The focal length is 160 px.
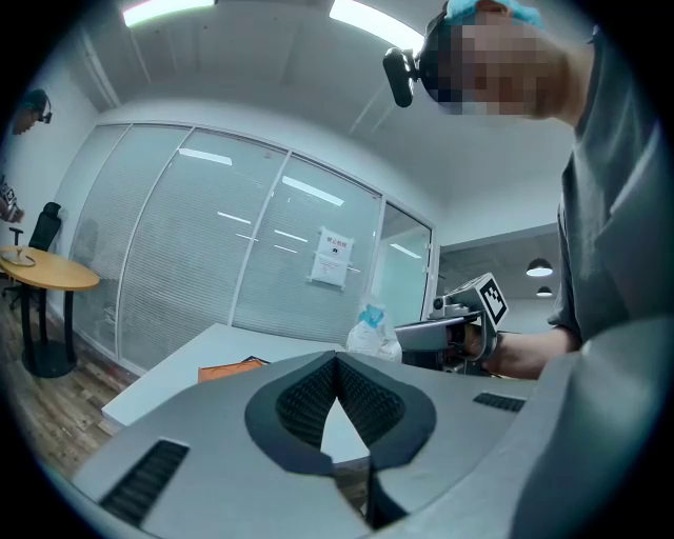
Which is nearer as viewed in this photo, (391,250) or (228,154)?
(228,154)

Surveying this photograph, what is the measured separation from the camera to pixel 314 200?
1375 mm

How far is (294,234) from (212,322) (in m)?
0.965

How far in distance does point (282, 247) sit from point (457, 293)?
123.7cm

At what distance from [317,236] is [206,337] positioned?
3.606 feet

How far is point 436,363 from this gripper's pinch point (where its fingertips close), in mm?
154

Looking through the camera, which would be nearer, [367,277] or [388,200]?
[367,277]

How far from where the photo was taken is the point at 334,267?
139.8 cm

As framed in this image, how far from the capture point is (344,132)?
1.577 metres

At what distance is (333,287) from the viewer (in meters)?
1.386

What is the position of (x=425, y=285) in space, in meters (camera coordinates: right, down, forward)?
(1.140, 0.227, 1.899)

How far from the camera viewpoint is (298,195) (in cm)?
132.4

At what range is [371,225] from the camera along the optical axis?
5.221ft

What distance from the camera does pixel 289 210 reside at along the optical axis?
4.209ft

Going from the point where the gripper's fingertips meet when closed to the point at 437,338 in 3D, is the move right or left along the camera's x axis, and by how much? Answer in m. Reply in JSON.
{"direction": "right", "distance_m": 0.101}

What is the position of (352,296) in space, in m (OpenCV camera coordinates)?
(0.131, 0.260, 1.452)

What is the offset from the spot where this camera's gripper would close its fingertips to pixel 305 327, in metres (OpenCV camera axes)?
(-0.278, 0.447, 1.156)

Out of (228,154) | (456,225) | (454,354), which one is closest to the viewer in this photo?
(454,354)

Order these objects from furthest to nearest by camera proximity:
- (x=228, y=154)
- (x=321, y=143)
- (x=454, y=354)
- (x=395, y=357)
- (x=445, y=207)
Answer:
(x=445, y=207)
(x=321, y=143)
(x=228, y=154)
(x=454, y=354)
(x=395, y=357)

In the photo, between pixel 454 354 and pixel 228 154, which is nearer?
pixel 454 354

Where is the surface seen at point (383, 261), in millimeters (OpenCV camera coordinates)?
(494, -74, 1673)

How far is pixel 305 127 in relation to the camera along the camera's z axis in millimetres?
1390

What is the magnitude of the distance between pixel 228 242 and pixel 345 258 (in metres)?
1.003

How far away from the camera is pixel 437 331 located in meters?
0.151

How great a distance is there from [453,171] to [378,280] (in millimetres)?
2379

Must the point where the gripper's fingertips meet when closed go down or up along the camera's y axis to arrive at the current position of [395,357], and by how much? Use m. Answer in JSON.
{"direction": "down", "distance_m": 0.029}

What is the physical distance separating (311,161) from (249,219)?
32.84 inches
